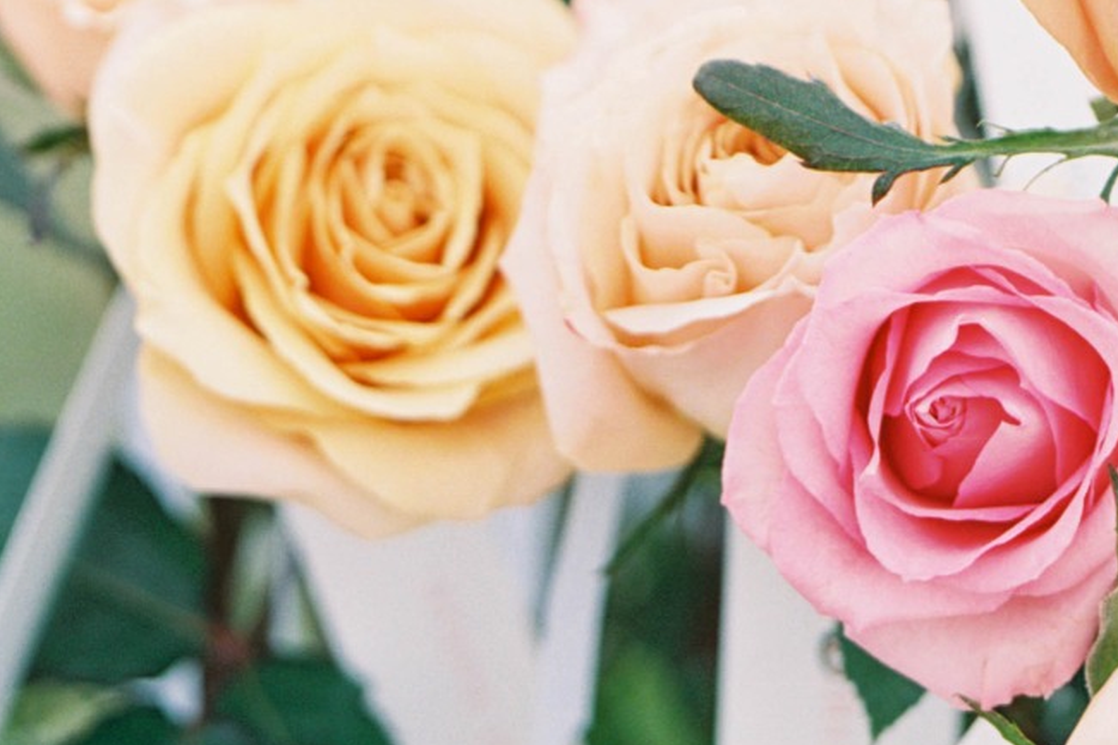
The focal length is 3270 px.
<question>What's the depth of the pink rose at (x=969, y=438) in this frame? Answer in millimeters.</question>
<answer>Approximately 365 millimeters.</answer>
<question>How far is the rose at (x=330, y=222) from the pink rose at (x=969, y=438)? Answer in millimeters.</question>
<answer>Approximately 105 millimeters.</answer>
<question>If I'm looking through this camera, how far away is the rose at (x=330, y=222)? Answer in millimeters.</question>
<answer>Approximately 425 millimeters.</answer>
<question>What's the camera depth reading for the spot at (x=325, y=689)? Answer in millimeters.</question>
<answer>Approximately 527 millimeters.</answer>
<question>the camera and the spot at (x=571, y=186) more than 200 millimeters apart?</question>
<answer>Yep.</answer>
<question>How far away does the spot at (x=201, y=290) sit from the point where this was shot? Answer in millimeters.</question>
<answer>Approximately 421 millimeters.</answer>
